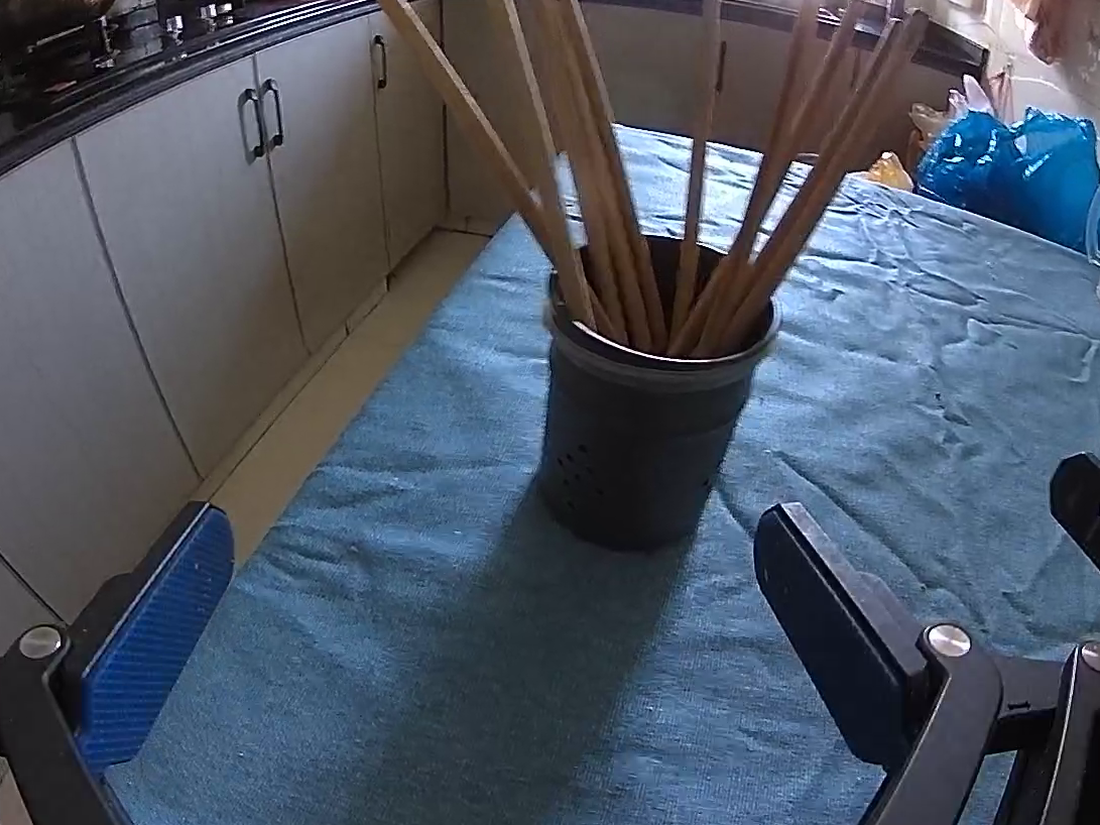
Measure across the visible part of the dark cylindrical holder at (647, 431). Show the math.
Physical span ~ 6.6 cm
Opposite edges: (548, 407), (733, 433)
Span in pixels = sqrt((733 - 548)**2 + (433 - 407)**2) = 187 px
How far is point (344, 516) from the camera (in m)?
0.243
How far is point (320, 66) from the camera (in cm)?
111.3
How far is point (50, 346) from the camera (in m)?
0.682
